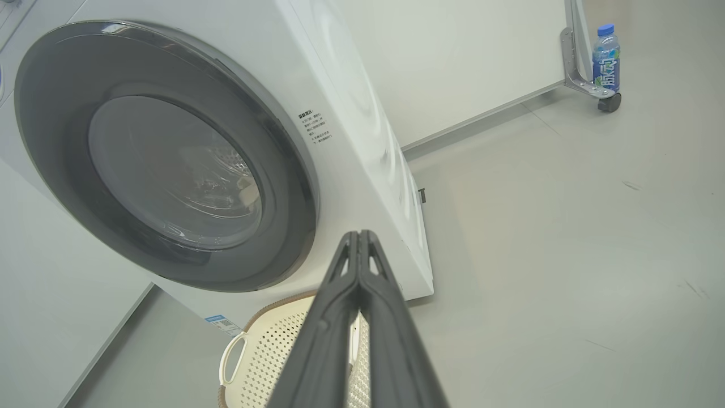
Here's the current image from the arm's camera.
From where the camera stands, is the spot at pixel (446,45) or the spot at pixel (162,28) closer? The spot at pixel (162,28), I think.
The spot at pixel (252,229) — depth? It's about 506 millimetres away.
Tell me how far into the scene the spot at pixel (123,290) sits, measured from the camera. It's about 1165 millimetres away.
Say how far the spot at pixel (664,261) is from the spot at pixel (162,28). Looks like 808 millimetres.
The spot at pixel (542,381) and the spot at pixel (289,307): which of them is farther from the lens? That would be the spot at pixel (289,307).
